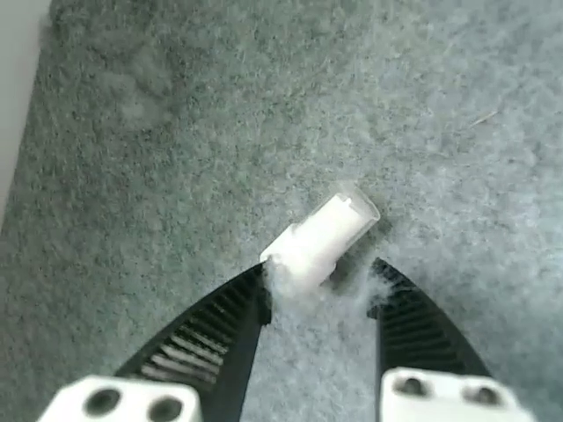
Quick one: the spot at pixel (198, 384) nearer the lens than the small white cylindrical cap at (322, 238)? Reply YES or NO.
YES.
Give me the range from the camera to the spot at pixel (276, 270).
13.1 centimetres from the camera.
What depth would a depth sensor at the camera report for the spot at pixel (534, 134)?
The camera is 11.4 centimetres from the spot at pixel (534, 134).
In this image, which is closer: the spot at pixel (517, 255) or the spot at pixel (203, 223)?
The spot at pixel (517, 255).
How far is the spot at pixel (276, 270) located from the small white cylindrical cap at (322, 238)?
I get 1.8 centimetres.
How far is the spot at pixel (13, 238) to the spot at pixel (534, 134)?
The distance is about 27.3 centimetres.
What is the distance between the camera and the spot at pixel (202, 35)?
Roughly 15.9 centimetres.
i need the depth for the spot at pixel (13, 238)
I'd say 24.4 centimetres.
